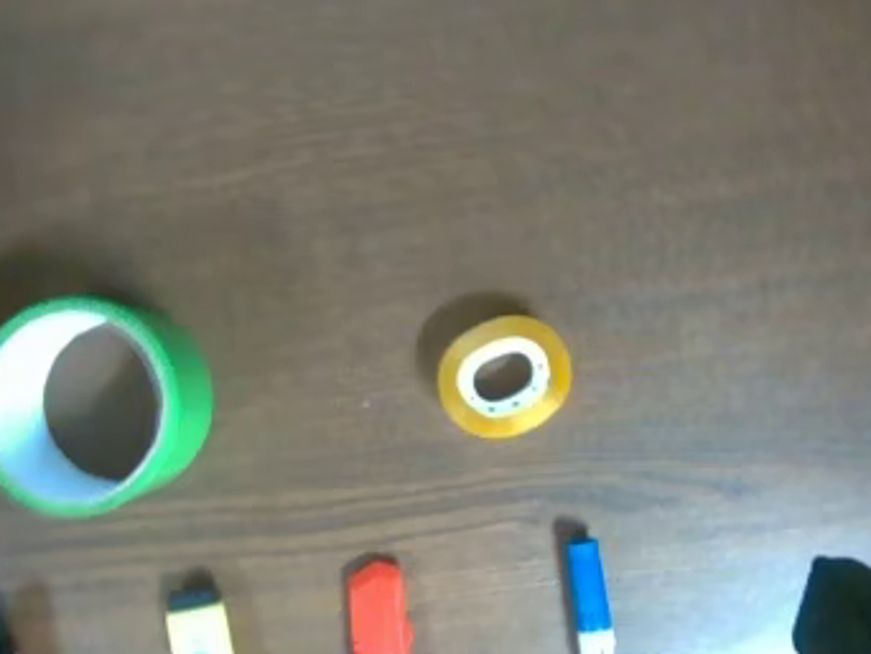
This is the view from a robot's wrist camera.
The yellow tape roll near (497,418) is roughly 5.6 cm across.
